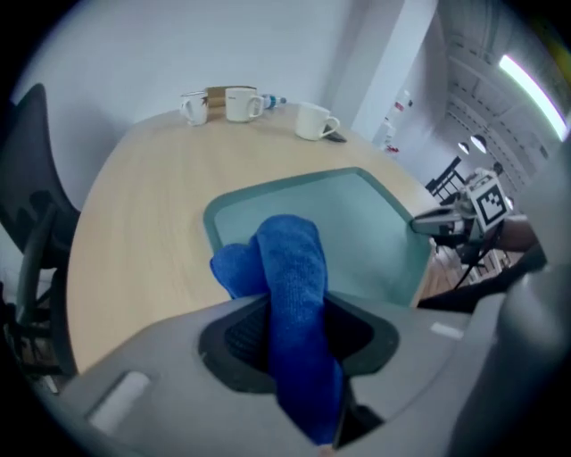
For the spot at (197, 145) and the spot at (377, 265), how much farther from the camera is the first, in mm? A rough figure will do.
66
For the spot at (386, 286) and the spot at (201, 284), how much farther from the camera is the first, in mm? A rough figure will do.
39
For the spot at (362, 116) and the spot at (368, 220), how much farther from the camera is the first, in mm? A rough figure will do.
544
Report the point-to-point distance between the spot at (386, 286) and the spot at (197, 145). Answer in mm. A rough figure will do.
422
